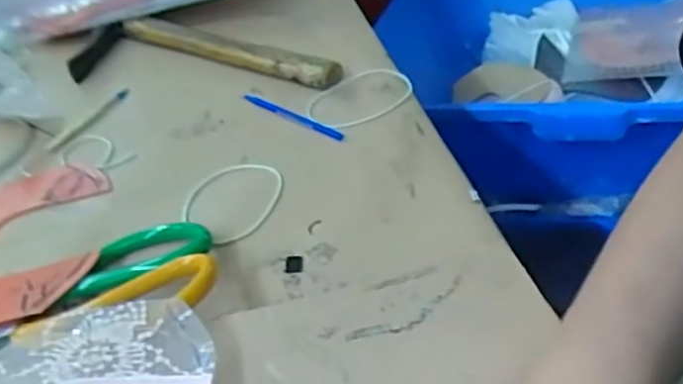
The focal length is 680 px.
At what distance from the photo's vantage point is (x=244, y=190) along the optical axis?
43.9 cm

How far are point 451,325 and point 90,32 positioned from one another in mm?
440

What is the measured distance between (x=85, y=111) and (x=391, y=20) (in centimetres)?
55.2

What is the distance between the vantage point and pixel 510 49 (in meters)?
0.96

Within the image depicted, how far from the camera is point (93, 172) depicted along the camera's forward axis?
1.523 ft

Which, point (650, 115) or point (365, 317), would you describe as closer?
point (365, 317)

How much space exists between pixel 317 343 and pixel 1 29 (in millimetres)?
470

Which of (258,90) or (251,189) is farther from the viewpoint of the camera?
(258,90)

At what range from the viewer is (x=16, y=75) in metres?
0.56

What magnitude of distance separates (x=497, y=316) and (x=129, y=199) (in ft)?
0.83

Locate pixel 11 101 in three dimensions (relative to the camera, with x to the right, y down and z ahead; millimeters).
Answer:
(-261, -71, 540)

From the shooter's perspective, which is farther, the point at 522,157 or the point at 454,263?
the point at 522,157

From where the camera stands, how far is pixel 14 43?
609 mm

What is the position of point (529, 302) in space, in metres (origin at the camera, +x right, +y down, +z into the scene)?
(0.086, 0.050, 0.308)

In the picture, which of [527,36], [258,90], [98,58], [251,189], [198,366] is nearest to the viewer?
[198,366]

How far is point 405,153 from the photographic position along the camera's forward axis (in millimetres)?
448

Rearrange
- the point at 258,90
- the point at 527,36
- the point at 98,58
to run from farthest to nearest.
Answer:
the point at 527,36 → the point at 98,58 → the point at 258,90

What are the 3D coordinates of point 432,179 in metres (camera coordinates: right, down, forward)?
(0.057, -0.008, 0.425)

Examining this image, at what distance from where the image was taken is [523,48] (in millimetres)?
966

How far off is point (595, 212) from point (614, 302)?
18.93 inches

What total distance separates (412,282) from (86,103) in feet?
1.07

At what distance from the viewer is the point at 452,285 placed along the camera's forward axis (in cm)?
33.1

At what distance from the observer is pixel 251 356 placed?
1.015 feet
